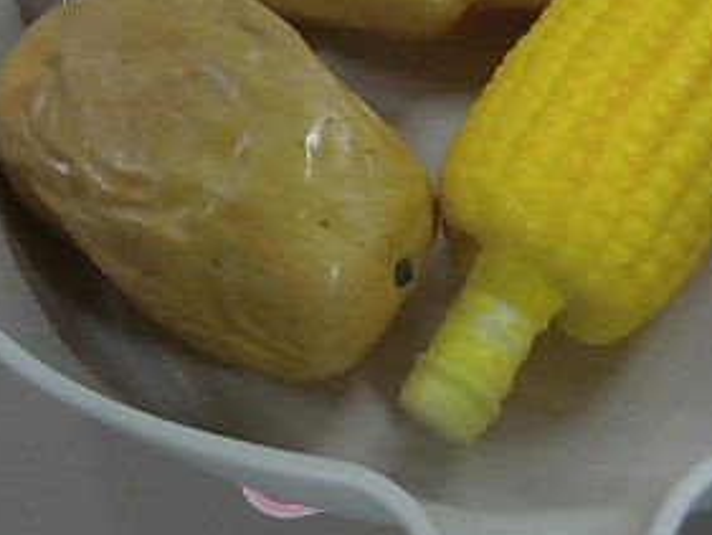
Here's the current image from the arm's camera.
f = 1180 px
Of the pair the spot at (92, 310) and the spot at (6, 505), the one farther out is the spot at (6, 505).
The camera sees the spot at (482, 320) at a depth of 18.6 cm.
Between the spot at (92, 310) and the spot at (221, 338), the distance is 2.6 cm.
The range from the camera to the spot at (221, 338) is 19.0 cm.
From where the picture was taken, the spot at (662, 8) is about 19.1 cm away.
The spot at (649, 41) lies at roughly 18.9 cm from the camera.
